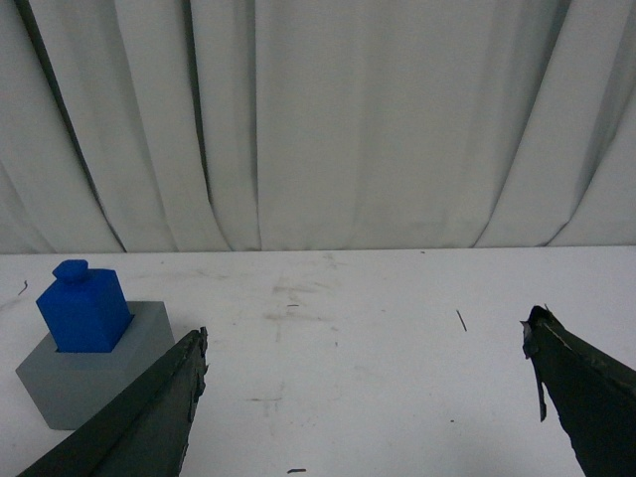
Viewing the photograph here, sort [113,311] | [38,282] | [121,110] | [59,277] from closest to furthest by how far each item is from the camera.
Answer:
[59,277] < [113,311] < [121,110] < [38,282]

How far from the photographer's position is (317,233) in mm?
611

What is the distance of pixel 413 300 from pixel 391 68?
0.964 feet

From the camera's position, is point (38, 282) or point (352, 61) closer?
point (352, 61)

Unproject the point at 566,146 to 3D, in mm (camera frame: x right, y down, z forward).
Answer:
(328, -128, 518)

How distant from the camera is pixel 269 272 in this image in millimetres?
587

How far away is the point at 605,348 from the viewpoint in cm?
45.4

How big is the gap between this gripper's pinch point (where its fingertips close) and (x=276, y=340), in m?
0.383

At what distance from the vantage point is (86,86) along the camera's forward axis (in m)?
0.464

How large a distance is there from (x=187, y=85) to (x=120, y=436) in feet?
1.538

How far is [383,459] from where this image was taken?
13.39 inches

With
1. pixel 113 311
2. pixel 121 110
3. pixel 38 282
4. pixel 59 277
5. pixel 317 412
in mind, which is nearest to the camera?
pixel 59 277

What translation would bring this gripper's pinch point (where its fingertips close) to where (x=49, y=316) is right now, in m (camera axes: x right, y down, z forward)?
(-0.227, 0.037, 0.219)

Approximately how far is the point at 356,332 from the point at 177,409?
1.340ft

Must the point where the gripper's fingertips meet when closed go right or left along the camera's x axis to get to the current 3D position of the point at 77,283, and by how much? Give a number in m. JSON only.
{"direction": "left", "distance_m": 0.204}

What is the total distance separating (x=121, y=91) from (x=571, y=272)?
0.664m

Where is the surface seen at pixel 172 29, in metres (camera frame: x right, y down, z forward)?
(-0.158, -0.231, 0.424)

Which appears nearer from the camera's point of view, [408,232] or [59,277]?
[59,277]

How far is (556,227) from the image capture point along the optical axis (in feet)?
2.000

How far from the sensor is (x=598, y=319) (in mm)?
495

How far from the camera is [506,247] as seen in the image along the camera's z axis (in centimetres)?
64.2

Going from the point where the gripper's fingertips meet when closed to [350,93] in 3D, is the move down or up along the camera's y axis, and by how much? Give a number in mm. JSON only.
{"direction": "up", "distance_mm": 203}

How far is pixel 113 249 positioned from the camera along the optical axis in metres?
0.631

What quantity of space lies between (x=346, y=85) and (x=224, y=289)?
0.312 metres

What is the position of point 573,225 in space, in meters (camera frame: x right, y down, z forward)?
(0.394, -0.028, 0.605)

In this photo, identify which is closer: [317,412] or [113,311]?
[113,311]

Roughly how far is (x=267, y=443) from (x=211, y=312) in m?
0.204
